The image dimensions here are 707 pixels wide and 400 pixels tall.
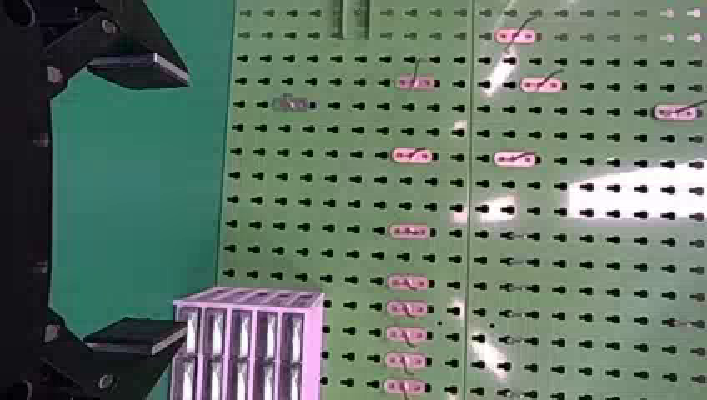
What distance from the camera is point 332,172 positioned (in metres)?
0.717

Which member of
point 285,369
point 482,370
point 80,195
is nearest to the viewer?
point 80,195

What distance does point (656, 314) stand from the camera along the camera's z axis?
0.665 m

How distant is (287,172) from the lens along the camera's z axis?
0.721 m

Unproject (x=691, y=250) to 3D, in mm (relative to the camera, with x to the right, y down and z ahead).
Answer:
(634, 91, 668)

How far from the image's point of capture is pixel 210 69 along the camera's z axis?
2.179ft

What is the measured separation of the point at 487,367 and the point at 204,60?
0.768 m

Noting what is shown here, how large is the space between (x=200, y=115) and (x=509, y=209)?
60.4 centimetres

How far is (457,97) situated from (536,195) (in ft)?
0.804

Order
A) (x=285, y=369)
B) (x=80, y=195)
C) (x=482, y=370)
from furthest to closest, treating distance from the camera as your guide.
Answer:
(x=482, y=370)
(x=285, y=369)
(x=80, y=195)

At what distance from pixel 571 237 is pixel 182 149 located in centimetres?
71.6

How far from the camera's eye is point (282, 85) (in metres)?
0.736

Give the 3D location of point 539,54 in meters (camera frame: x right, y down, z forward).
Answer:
(0.372, -0.295, 0.710)

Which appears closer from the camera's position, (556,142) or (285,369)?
(285,369)

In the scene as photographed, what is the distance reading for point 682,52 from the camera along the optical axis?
694 mm

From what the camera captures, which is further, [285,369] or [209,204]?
[209,204]

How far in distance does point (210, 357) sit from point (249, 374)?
0.065m

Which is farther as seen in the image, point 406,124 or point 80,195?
point 406,124

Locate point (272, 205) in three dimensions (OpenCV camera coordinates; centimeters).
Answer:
(-16.0, 0.7, 72.0)

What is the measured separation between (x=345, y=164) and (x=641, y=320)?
2.093 ft

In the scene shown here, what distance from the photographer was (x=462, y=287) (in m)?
0.688

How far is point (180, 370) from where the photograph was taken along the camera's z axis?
0.548m

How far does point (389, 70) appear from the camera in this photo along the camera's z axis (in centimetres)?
72.6
